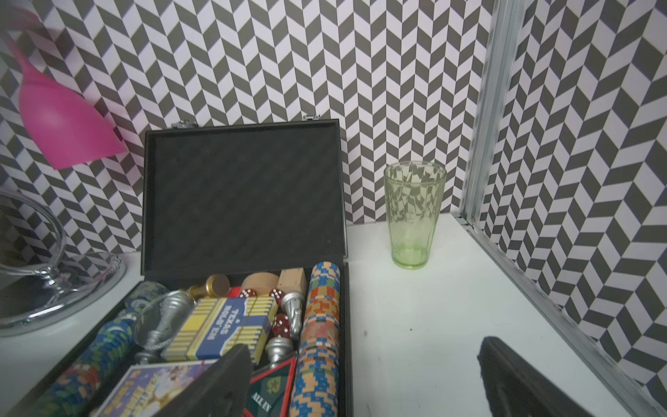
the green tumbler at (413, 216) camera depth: 31 centimetres.
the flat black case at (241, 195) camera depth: 35 centimetres.
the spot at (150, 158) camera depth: 36 centimetres.
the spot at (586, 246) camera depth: 30 centimetres.
